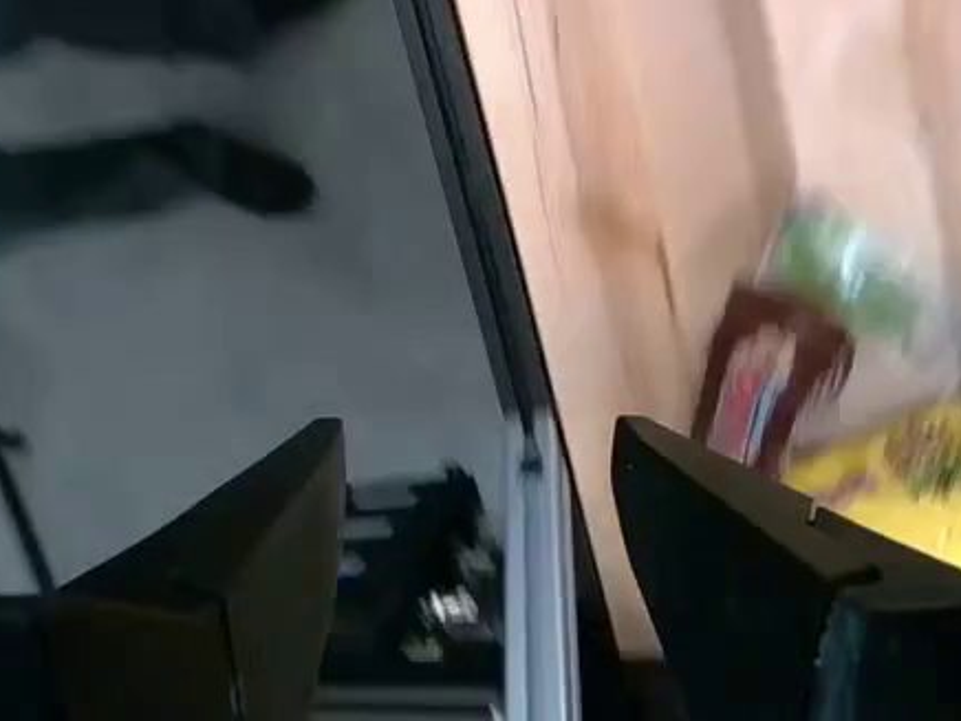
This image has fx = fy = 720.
Query: A person stands in front of the camera, facing it. Which of their hands, right or left, is farther from the yellow packet located at (904, 457)?
Result: right
Query: If the brown bar located at (761, 378) were slid right in the camera's view with the gripper held still, would the two get closer?
Result: no
Query: If the photo were flipped horizontally, which side would the brown bar located at (761, 378) be on, left or right?
Result: left
